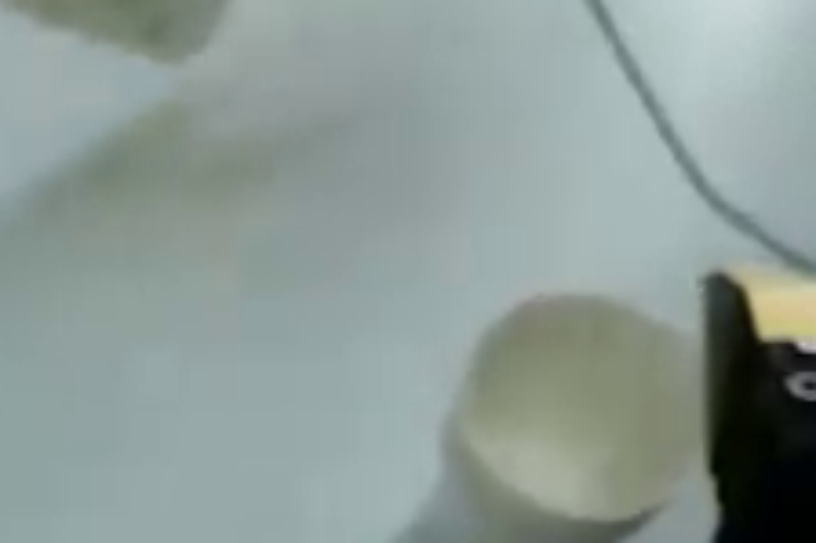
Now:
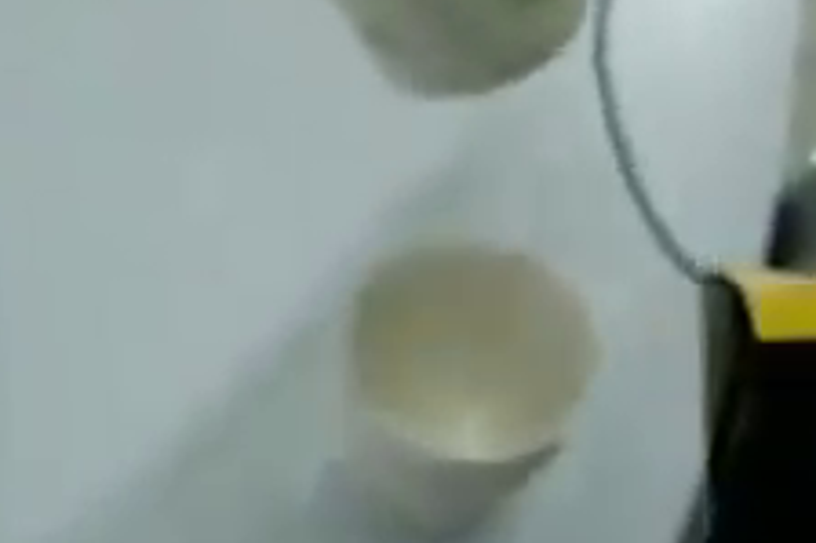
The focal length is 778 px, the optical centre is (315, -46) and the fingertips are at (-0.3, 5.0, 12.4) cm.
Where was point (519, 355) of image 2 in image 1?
[632, 413]
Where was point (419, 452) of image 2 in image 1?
[520, 507]
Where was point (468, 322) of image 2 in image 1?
[579, 379]
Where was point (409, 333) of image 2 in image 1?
[517, 387]
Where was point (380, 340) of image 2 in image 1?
[488, 395]
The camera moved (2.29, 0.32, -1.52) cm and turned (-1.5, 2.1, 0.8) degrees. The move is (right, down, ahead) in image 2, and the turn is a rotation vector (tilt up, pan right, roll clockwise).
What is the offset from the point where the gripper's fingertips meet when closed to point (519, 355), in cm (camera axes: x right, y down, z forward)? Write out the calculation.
In image 1: (632, 413)
Lens distortion: too large to triangulate
Depth ≈ 19.7 cm
Right of the camera ≈ 5.8 cm
Down from the camera ≈ 11.5 cm
From the fingertips = (right, down, depth) − fingertips = (5.8, 11.5, 19.7) − (-0.3, 5.0, 12.4) = (6.1, 6.5, 7.3) cm
Between the fingers? no
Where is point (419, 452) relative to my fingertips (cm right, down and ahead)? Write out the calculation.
In image 1: (520, 507)
Lens distortion: too large to triangulate
Depth ≈ 17.1 cm
Right of the camera ≈ 2.7 cm
Down from the camera ≈ 12.9 cm
From the fingertips = (right, down, depth) − fingertips = (2.7, 12.9, 17.1) − (-0.3, 5.0, 12.4) = (3.0, 7.9, 4.7) cm
Between the fingers? no
